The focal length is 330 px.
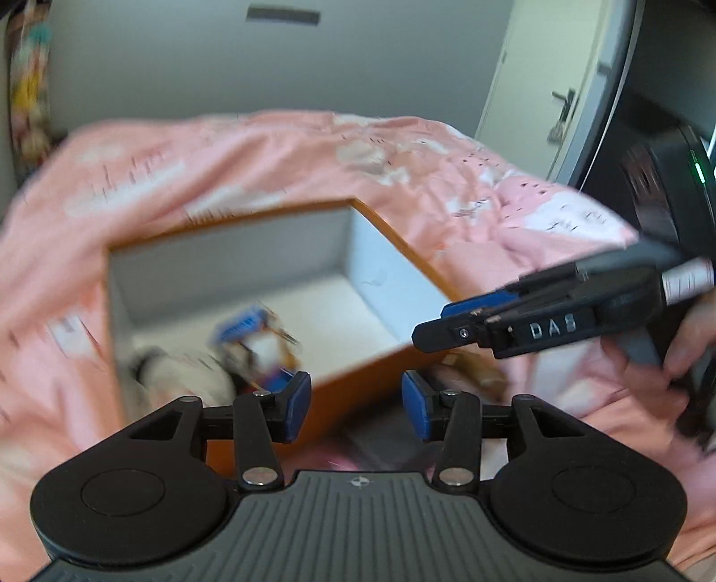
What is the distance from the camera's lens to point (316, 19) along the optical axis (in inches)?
54.97

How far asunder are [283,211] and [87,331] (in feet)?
0.849

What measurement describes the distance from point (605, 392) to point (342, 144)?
0.641 metres

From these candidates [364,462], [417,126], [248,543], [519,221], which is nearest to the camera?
[248,543]

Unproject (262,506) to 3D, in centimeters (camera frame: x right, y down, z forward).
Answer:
(-1.8, 3.8, 5.2)

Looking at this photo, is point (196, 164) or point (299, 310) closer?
point (299, 310)

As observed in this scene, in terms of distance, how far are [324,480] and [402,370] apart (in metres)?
0.218

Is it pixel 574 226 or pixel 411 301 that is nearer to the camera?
pixel 411 301

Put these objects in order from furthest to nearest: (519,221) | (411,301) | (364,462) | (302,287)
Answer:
(519,221), (302,287), (411,301), (364,462)

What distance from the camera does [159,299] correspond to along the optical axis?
0.327m

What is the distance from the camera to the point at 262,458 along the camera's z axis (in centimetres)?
6.8

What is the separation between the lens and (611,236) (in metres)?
0.427

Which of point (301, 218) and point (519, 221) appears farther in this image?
point (519, 221)

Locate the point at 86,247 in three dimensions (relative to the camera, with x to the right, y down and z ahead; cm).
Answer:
(-34.8, -6.8, 32.0)

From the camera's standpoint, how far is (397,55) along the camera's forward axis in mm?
1720

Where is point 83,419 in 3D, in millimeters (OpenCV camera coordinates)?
(-248, 106, 211)

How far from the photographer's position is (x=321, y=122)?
99.3 centimetres

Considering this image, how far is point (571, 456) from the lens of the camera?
0.191 ft

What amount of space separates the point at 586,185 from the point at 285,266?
7.162 ft

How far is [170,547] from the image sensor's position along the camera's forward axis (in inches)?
1.48

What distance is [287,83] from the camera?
5.318 ft

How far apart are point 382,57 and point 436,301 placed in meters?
2.059

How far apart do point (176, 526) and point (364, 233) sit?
0.379m
